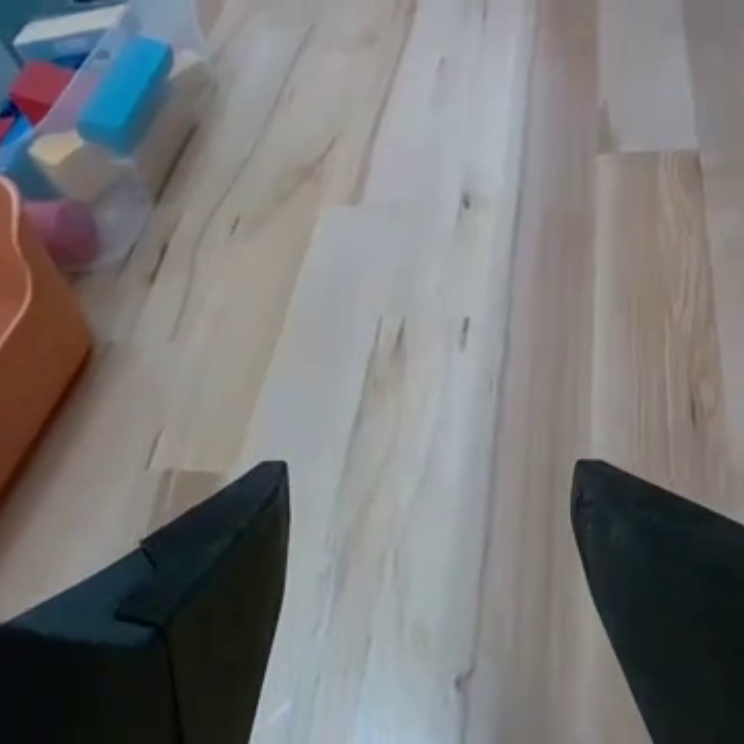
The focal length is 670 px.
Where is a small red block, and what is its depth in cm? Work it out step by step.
Location: (42, 81)
Endpoints: (21, 110), (53, 64)
Size in the image = √((53 - 21)² + (110 - 64)²) = 56 px
Real size ≈ 3.2 cm
Depth = focal length · real size / size in the image = 670 · 3.2 / 56 = 38.3 cm
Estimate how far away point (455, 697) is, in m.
0.197
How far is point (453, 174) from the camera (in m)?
0.327
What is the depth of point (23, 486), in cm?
27.8
